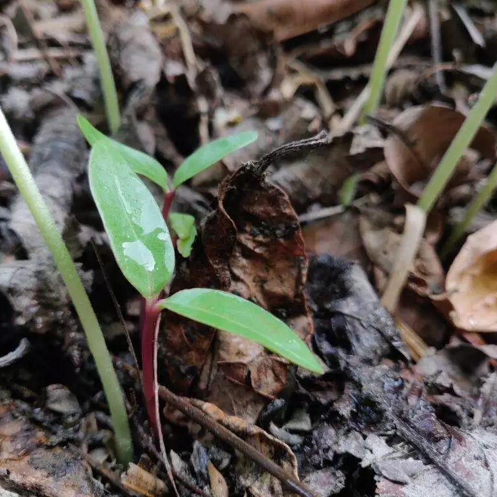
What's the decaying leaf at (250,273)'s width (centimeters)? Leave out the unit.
3.2
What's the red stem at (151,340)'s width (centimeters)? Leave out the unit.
0.3
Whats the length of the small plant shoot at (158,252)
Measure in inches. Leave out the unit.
2.6
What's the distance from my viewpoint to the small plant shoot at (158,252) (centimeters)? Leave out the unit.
11.4
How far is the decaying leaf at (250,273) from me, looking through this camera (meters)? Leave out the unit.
0.146
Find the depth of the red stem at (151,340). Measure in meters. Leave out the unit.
0.123
